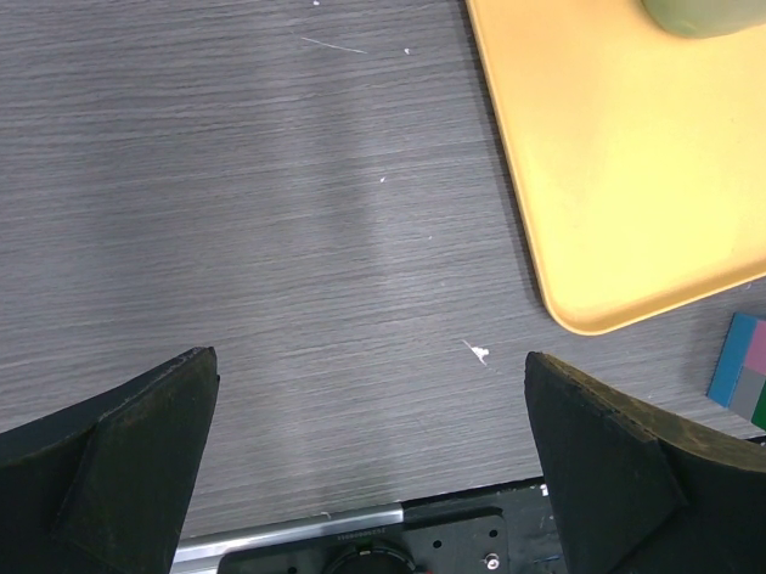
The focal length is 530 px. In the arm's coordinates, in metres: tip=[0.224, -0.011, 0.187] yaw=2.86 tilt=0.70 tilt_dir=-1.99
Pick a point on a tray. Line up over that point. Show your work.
Tray: at (683, 140)
Going straight down, the gripper lands at: (340, 271)
Error right in the image ~ 0.215 m
Error up in the image ~ 0.080 m
Image right, in the arm's axes = (cos(yaw), sin(yaw)) = (cos(2.86), sin(2.86)) = (-0.961, 0.278)
Image up, in the arm's axes = (-sin(yaw), cos(yaw)) = (-0.278, -0.961)
Move = error right * image right + error up * image up = 0.215 * (-0.961, 0.278) + 0.080 * (-0.278, -0.961) = (-0.229, -0.017) m
Target = tip + move = (0.224, -0.011) + (-0.229, -0.017) = (-0.005, -0.028) m
Length of the move = sqrt((-0.229)**2 + (-0.017)**2) = 0.230 m
Lined up before moving (within 0.02 m)? 0.230 >= 0.02, so no
